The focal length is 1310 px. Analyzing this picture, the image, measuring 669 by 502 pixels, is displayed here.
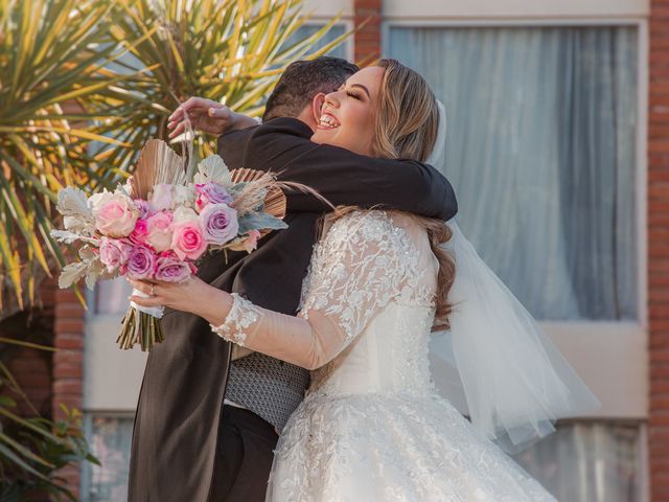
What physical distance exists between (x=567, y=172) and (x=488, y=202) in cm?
56

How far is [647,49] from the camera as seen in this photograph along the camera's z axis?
8.45 metres

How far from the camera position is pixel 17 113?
6.34 metres

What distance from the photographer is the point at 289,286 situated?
3.42 metres

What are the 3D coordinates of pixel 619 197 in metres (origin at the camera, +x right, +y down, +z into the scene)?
(1.86, -0.35, 8.55)

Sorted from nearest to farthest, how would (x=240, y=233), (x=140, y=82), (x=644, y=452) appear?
(x=240, y=233) < (x=140, y=82) < (x=644, y=452)

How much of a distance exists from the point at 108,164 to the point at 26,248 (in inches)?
69.0

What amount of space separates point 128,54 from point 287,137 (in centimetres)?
503

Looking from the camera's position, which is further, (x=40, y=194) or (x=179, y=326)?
(x=40, y=194)

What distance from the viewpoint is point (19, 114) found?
248 inches

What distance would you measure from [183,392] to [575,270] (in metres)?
5.56

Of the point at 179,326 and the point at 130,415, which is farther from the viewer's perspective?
the point at 130,415

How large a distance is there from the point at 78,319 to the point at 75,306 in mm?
85

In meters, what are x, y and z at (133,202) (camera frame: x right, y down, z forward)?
(-0.47, -0.11, 3.06)

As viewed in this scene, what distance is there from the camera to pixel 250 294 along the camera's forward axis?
3.35 meters

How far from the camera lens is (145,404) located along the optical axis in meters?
3.49

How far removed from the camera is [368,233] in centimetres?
345

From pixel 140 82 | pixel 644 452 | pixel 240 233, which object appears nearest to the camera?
pixel 240 233

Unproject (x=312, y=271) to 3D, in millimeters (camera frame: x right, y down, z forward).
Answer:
(-60, 54, 3494)

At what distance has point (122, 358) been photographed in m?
8.30

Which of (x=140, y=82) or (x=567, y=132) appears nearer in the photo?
(x=140, y=82)

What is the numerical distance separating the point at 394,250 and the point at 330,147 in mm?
323

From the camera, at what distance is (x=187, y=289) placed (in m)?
3.10
